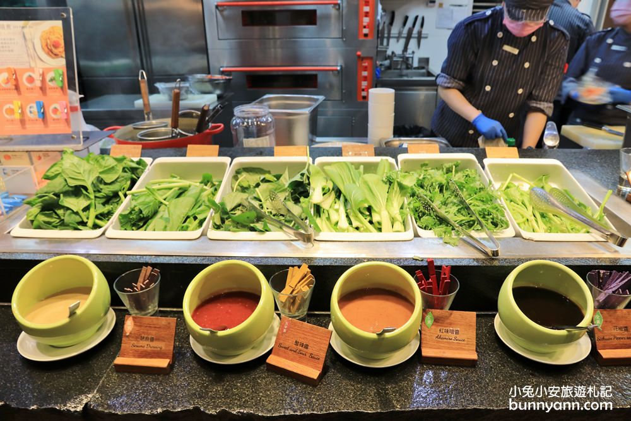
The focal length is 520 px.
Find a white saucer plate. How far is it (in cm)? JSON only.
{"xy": [64, 352], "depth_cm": 93.3}
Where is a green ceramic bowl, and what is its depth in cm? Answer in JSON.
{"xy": [58, 283], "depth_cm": 98.4}
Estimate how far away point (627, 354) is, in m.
0.916
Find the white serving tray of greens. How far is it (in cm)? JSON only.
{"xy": [79, 197], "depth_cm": 117.9}
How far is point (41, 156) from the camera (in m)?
1.438
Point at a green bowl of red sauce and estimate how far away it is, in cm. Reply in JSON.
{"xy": [229, 307], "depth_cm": 93.9}
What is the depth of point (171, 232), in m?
1.099
